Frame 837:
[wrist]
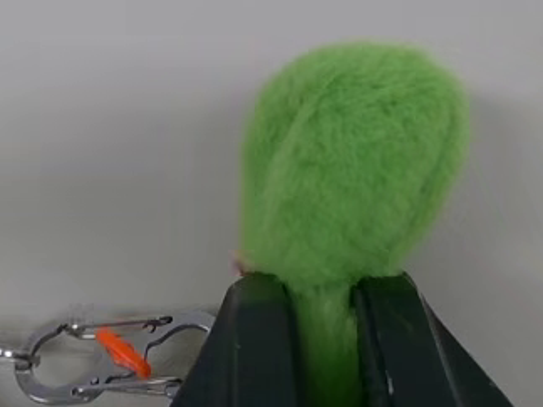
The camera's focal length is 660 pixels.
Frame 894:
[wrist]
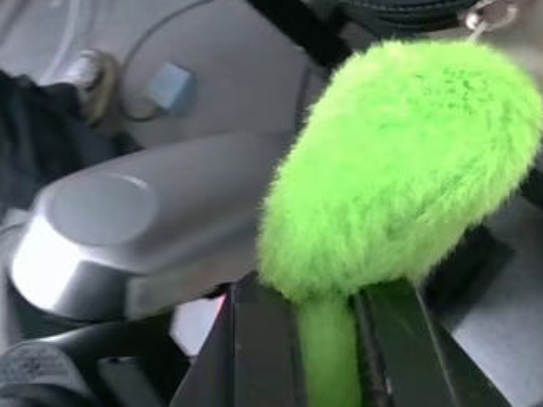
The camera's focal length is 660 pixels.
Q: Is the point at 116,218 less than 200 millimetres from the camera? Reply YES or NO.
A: NO
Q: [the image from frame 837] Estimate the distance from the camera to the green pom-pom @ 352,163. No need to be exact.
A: ~83 millimetres
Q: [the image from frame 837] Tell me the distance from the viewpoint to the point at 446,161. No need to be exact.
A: ~86 millimetres
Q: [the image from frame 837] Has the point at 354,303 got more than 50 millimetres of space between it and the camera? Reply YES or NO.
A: YES
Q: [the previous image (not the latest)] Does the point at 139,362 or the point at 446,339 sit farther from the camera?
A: the point at 139,362
